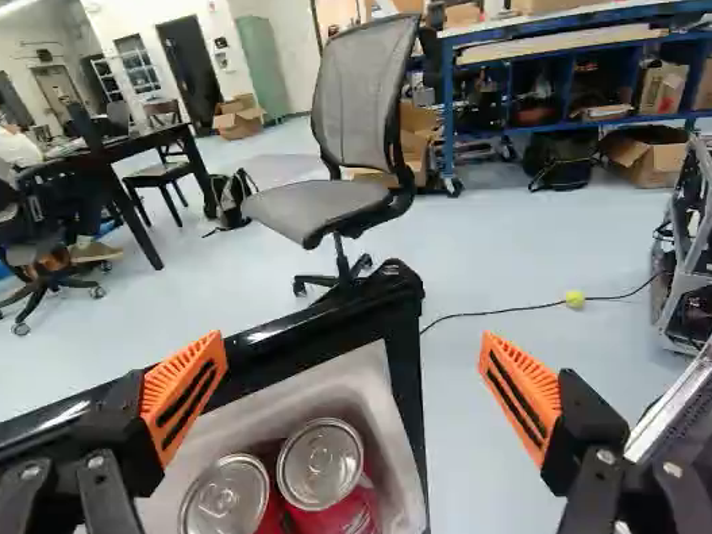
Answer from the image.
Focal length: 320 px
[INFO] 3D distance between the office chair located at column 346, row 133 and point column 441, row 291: 79.8 cm
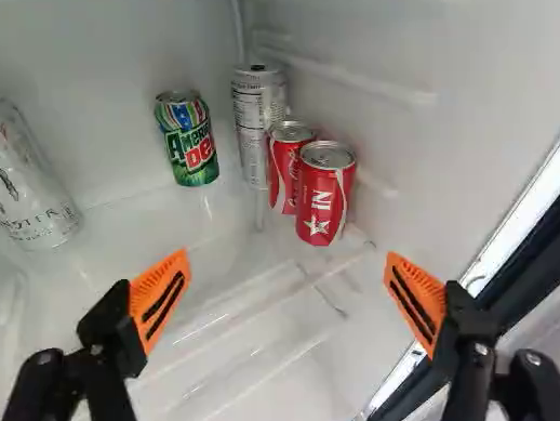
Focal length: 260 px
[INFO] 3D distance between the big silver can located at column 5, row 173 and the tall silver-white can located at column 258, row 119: 24.3 cm
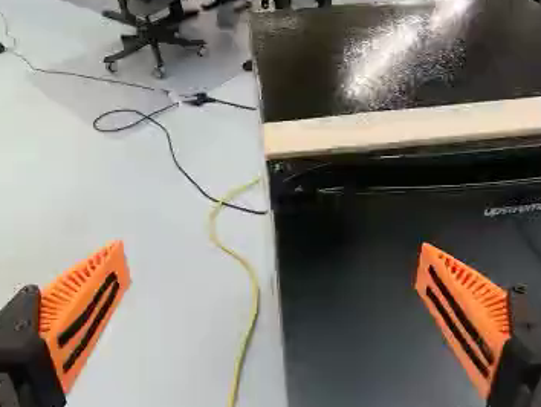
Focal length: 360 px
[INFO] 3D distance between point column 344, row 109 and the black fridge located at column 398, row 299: 24.1 cm
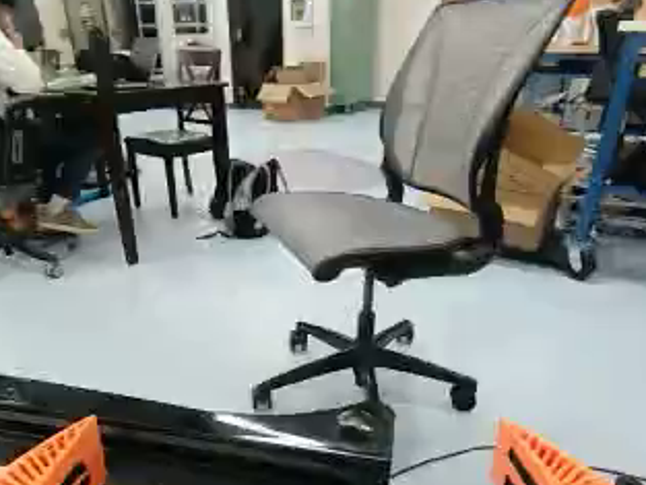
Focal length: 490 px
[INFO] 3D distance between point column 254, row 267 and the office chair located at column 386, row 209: 111.7 cm
